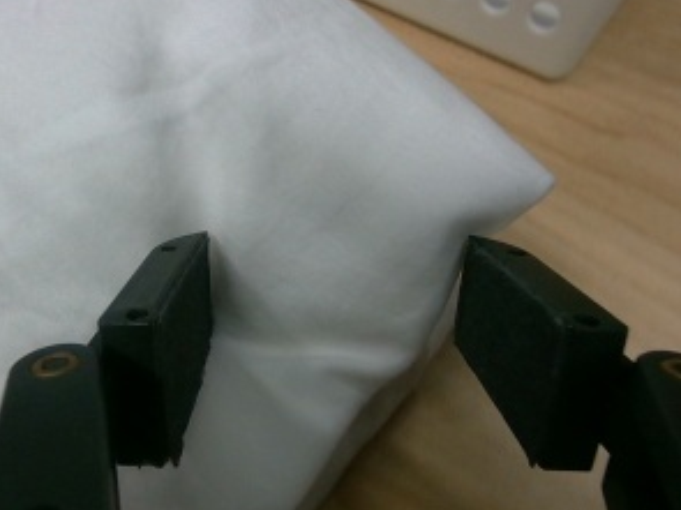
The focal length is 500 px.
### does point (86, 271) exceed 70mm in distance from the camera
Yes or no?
Yes.

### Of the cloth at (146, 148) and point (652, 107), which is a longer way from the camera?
Point (652, 107).

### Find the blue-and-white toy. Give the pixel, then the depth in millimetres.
There isn't a blue-and-white toy in this view.

